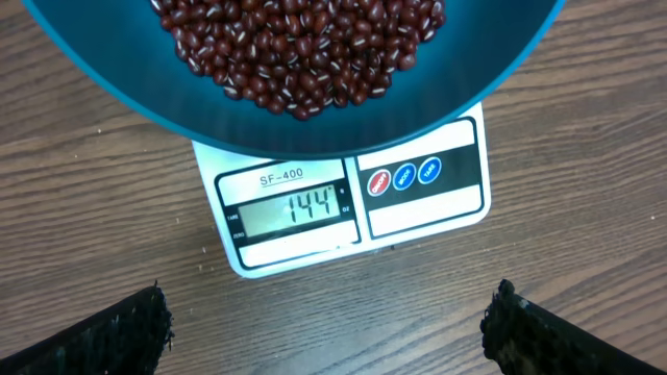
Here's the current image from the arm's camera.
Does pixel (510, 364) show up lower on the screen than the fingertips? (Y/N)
Y.
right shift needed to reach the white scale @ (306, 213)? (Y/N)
N
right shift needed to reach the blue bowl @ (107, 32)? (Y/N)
N
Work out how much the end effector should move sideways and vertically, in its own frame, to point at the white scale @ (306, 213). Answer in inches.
It's 0.6 in to the left and 0.8 in down in the gripper's frame.
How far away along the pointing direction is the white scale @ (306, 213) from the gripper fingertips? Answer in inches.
3.5 in ahead.
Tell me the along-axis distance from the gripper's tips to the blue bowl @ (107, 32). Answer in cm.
4.9 cm in the pointing direction.
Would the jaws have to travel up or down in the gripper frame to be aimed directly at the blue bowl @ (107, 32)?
To aim directly at the blue bowl @ (107, 32), the end effector must shift, in its own frame, up.
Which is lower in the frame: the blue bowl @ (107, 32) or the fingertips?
In the frame, the fingertips appear lower than the blue bowl @ (107, 32).
